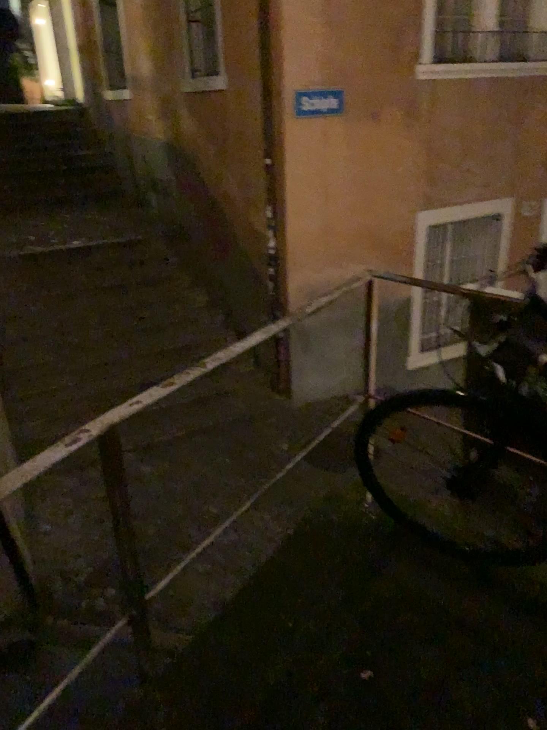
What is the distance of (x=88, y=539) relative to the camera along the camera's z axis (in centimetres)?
435

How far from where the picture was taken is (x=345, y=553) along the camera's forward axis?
2053 mm

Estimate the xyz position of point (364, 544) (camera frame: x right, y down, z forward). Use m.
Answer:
(0.32, 0.65, 2.09)

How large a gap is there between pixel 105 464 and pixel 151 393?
16cm

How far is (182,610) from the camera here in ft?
11.6

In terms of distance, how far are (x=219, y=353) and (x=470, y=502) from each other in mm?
1093

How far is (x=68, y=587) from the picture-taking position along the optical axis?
12.6 feet

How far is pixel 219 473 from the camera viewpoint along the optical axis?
4.97m

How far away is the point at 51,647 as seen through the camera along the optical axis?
3.12 metres

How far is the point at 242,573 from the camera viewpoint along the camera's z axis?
3805mm

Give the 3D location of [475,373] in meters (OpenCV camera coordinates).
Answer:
(0.57, 0.05, 1.69)

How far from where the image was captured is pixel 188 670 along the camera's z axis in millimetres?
1656

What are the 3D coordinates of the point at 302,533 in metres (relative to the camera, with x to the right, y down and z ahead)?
(0.10, 0.62, 2.12)

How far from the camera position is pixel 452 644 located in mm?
1676

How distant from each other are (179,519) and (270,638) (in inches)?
113
